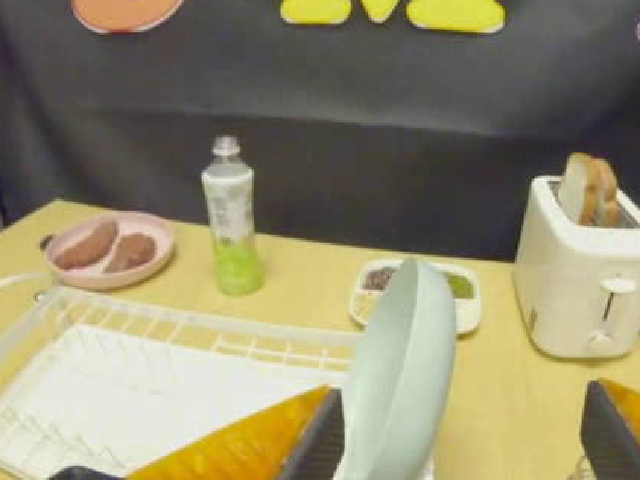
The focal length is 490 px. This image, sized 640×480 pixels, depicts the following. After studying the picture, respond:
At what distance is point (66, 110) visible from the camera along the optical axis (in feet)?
2.713

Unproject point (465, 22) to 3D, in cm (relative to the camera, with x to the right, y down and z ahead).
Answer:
(19.0, -35.4, 60.5)

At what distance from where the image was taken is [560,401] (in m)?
0.399

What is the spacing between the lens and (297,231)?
2.673 ft

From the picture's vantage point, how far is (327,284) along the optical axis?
0.633 metres

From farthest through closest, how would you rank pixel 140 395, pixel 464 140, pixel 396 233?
1. pixel 396 233
2. pixel 464 140
3. pixel 140 395

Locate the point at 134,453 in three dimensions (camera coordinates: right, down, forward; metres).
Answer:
(-0.171, 0.202, 0.351)

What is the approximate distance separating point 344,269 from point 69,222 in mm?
524

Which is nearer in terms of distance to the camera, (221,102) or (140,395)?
(140,395)

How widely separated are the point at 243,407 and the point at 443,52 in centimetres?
57.7

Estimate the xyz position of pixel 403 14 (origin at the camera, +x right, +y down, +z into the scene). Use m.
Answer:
(0.102, -0.368, 0.625)

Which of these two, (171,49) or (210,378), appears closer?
(210,378)

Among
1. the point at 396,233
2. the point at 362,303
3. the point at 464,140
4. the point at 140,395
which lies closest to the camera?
the point at 140,395

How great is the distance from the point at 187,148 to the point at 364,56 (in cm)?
34.1

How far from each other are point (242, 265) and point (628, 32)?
64.5 cm

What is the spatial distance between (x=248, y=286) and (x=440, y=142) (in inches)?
14.11

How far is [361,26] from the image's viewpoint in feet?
2.133

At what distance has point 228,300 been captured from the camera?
0.601m

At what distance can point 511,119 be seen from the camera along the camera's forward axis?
0.642 m

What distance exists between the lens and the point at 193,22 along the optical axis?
0.707 meters

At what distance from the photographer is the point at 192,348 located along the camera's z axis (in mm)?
487

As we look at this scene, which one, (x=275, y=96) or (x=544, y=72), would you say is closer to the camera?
(x=544, y=72)

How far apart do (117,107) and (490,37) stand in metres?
0.641
